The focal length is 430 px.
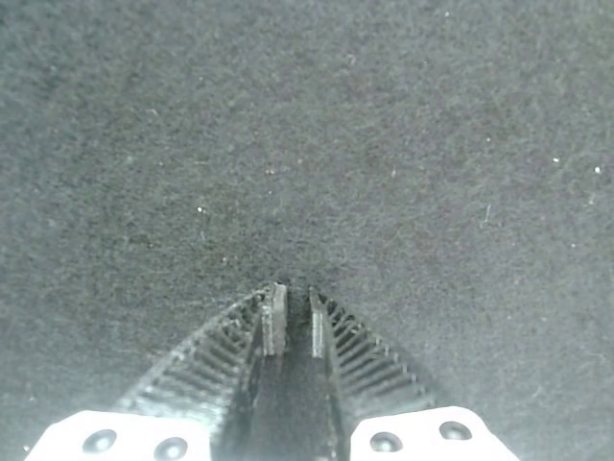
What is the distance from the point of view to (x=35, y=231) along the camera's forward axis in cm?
15.8

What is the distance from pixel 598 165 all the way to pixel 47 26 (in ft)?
0.649

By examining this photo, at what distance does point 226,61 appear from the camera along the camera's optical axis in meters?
0.152

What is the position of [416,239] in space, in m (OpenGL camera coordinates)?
(0.041, -0.005, -0.154)

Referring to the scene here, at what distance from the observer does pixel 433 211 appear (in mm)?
153

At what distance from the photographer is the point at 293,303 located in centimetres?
14.4

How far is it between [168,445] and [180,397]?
0.044 ft

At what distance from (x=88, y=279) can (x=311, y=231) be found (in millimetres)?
76

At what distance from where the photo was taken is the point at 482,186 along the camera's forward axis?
153 mm

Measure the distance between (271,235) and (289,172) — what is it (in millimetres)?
23

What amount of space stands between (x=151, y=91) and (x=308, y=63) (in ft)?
0.184

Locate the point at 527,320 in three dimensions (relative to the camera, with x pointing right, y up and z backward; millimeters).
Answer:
(79, -33, -154)

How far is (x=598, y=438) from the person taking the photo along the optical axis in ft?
0.508

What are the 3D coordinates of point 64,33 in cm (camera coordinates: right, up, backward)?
(-8.3, 6.7, -15.3)

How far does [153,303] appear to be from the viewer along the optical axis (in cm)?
14.4

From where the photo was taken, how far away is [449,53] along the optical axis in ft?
0.496

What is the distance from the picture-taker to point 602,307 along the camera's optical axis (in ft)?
0.499
